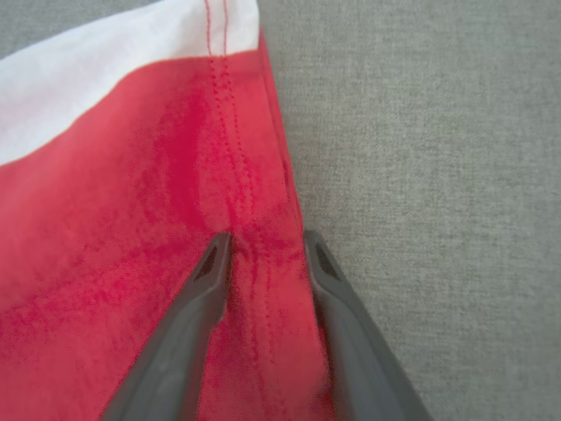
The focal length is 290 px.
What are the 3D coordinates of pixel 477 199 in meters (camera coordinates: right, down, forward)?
(0.066, -0.004, 0.095)

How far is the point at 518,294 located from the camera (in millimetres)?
90

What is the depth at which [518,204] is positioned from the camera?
94 millimetres

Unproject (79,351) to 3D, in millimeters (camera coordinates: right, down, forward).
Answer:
(-74, 52, 98)

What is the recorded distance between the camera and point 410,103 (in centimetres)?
10.4

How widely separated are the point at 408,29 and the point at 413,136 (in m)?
0.042

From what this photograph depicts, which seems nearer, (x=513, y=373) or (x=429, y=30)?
(x=513, y=373)

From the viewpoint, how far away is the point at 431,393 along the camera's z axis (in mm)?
88

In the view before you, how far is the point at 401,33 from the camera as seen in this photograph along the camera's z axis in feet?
0.359

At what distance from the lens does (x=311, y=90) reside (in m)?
0.109

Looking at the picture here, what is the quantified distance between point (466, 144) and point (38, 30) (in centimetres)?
19.2

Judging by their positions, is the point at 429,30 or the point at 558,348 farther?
the point at 429,30

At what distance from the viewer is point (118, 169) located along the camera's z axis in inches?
4.08

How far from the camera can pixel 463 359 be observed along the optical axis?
0.089 metres

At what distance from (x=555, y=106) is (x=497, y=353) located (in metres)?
0.087

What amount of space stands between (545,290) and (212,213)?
0.381 feet

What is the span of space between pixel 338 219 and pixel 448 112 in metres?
0.054

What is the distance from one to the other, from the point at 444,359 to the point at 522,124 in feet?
0.277

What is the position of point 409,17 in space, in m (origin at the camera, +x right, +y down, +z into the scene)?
(0.048, -0.073, 0.110)

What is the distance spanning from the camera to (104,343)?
0.097m
